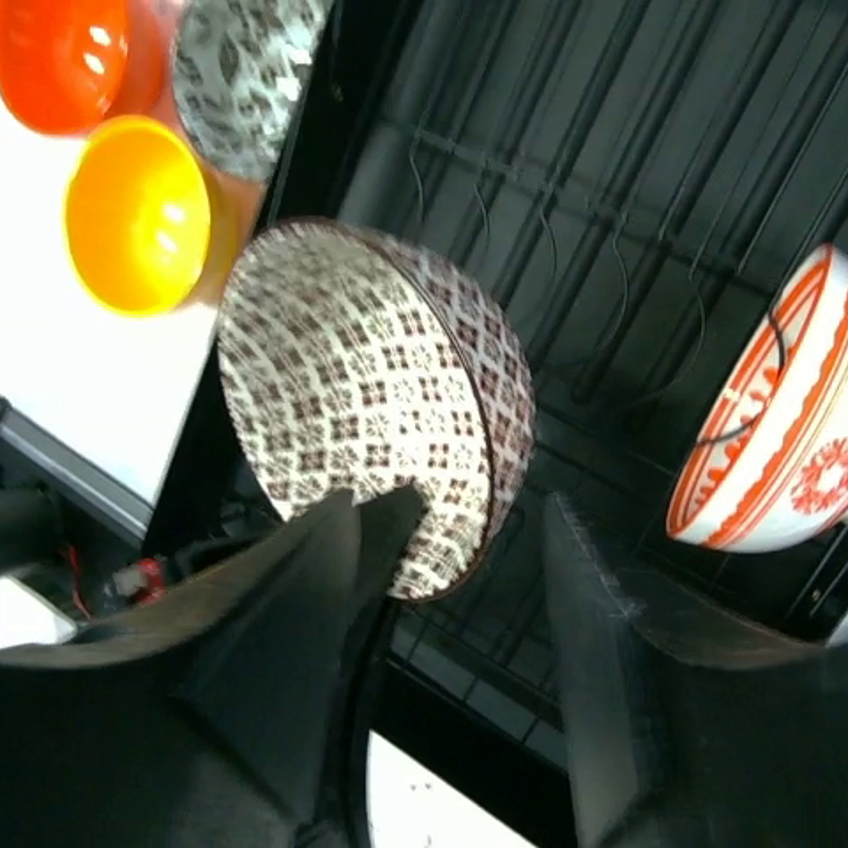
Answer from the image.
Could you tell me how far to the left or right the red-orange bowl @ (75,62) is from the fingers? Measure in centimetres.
24.8 centimetres left
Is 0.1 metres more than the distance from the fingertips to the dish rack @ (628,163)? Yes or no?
no
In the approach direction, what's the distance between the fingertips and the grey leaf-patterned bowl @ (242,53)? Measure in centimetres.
33.1 centimetres
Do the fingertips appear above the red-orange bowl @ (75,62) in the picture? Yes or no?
no
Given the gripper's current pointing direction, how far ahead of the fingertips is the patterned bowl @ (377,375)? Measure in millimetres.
86 millimetres
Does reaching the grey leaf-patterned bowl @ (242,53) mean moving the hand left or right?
left
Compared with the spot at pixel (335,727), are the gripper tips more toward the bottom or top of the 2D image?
top
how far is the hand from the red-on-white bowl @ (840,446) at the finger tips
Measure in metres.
0.122 metres
